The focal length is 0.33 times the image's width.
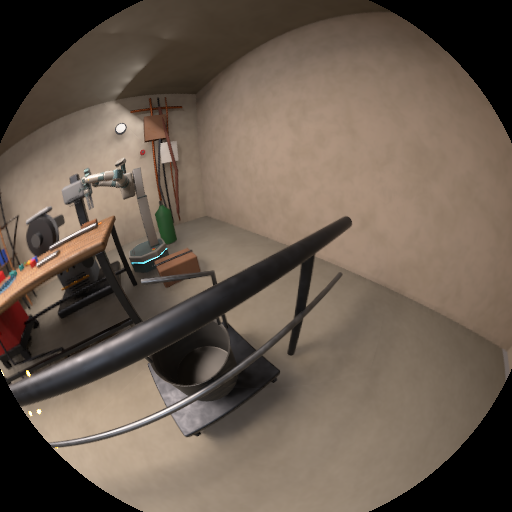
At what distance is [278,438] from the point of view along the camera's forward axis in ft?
1.59

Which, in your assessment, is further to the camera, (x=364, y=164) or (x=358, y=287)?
(x=358, y=287)

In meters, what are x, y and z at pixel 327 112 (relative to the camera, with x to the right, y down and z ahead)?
(0.710, -1.424, 1.136)

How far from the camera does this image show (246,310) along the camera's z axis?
4.386 feet

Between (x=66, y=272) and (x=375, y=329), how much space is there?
3.24 metres

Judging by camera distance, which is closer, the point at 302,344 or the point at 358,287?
the point at 302,344

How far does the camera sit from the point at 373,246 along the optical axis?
54.89 inches

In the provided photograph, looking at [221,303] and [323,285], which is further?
[323,285]

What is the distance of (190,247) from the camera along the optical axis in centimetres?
243.3

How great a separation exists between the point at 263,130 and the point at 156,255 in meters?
2.12

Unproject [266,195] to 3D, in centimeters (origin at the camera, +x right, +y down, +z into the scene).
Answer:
(14.7, -84.6, 225.3)

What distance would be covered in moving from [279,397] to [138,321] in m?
1.04

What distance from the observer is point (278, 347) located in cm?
101.8

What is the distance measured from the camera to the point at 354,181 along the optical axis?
1.30 metres

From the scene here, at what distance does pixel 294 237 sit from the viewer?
217.0cm

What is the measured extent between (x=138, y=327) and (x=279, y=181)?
2114mm

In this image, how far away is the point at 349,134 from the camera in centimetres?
111.2

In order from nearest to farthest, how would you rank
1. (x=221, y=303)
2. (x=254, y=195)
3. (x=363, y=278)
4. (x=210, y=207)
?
(x=221, y=303)
(x=363, y=278)
(x=254, y=195)
(x=210, y=207)

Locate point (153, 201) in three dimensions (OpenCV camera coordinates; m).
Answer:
(-2.143, -1.140, 2.949)

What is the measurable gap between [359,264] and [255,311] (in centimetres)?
120.6

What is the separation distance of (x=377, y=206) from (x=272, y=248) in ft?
4.65

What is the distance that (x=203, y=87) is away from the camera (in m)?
2.15

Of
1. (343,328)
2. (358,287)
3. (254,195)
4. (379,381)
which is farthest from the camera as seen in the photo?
(254,195)
